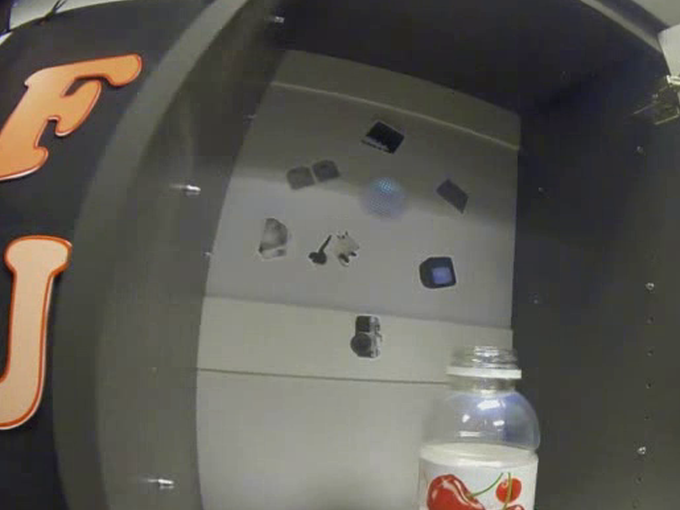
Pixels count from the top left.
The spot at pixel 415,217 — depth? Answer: approx. 47.9 cm
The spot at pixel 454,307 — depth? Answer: approx. 45.4 cm
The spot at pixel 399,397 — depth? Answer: approx. 40.3 cm
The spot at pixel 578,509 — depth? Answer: approx. 27.5 cm
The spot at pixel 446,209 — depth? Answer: approx. 49.4 cm
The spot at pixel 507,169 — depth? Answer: approx. 53.6 cm
